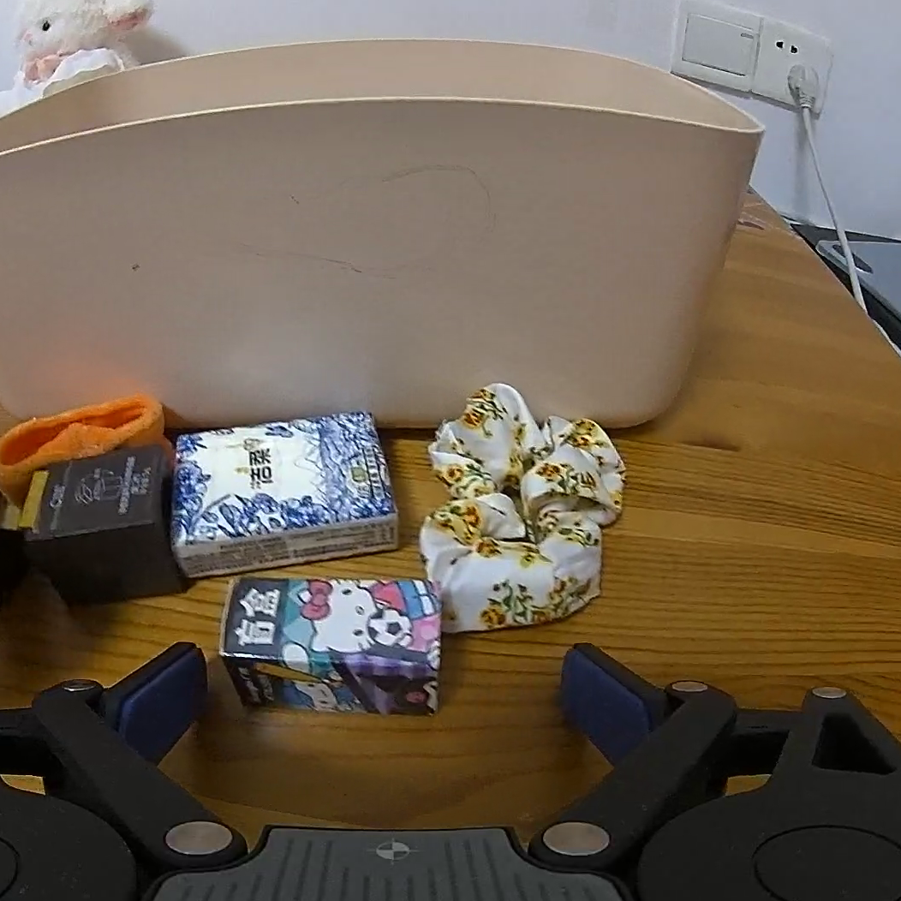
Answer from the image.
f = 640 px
Which way across the photo must the small cartoon-cat printed box at pixel x=298, y=643 be dragged so that it reaches the white floral fabric scrunchie? Answer right or left.
right
Up or down in the image: which way must the small cartoon-cat printed box at pixel x=298, y=643 move to reach the beige plastic basket at pixel x=384, y=225?
up
Is the small cartoon-cat printed box at pixel x=298, y=643 thinner than 2.8in across? Return a boolean.
true
In the image, to move the beige plastic basket at pixel x=384, y=225 to the white floral fabric scrunchie, is the direction down or up?
down
